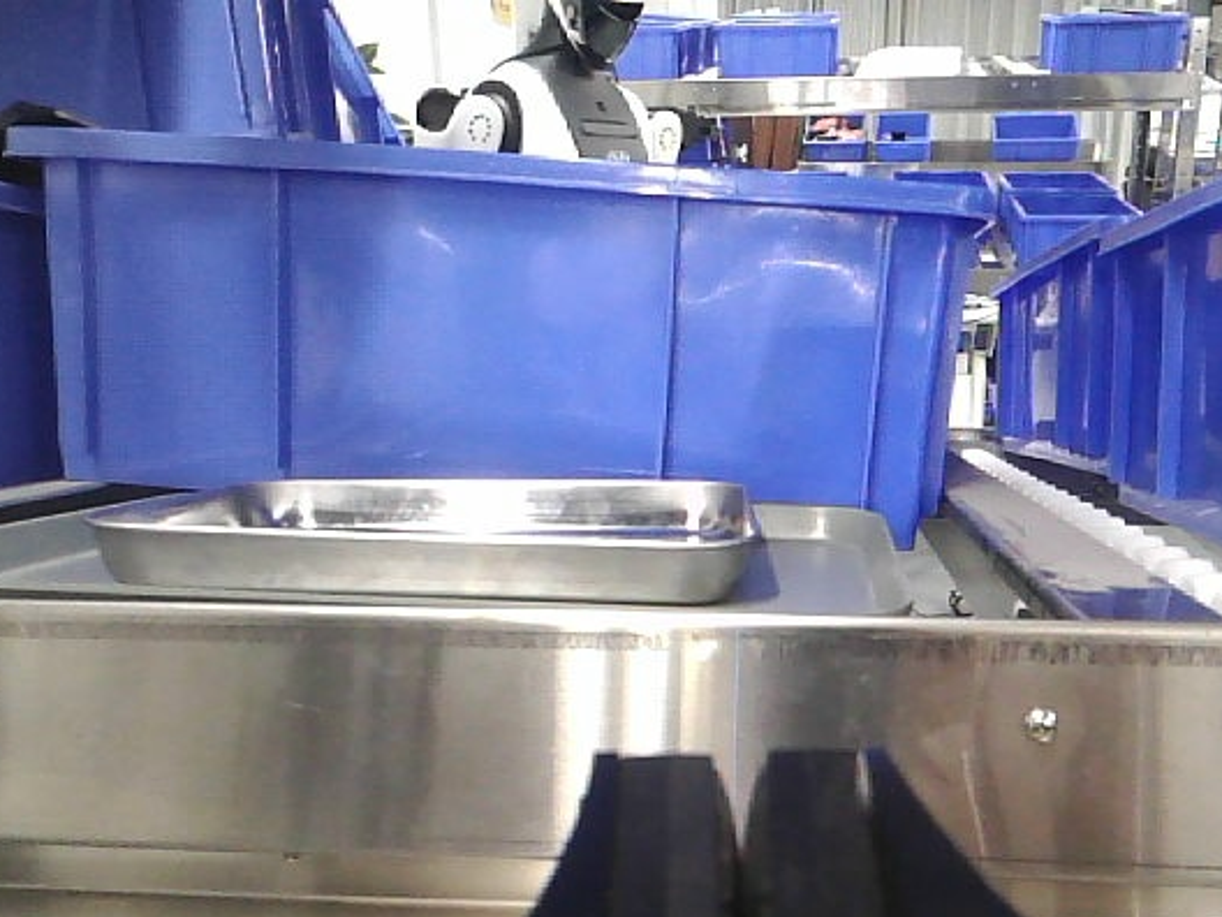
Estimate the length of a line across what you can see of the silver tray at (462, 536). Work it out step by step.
Actual span ≈ 20.9 cm
Opposite edges: (93, 527), (750, 544)
Apparent span = √((750 - 93)² + (544 - 527)²) = 657 px
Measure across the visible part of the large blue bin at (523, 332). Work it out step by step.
Actual span ≈ 44.0 cm
Opposite edges: (53, 295), (953, 366)
Apparent span = √((953 - 53)² + (366 - 295)²) = 903 px
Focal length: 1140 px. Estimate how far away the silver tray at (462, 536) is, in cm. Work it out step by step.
Distance from the camera = focal length × actual span / apparent span = 1140 × 20.9 / 657 = 36.3 cm
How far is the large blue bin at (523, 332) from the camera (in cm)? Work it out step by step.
Distance from the camera = focal length × actual span / apparent span = 1140 × 44.0 / 903 = 55.5 cm
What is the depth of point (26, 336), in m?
0.574
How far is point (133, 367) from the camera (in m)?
0.559
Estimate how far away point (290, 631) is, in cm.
28.9
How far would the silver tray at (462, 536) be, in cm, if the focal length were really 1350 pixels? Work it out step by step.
Distance from the camera = focal length × actual span / apparent span = 1350 × 20.9 / 657 = 42.9 cm
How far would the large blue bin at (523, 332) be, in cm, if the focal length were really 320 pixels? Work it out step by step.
Distance from the camera = focal length × actual span / apparent span = 320 × 44.0 / 903 = 15.6 cm
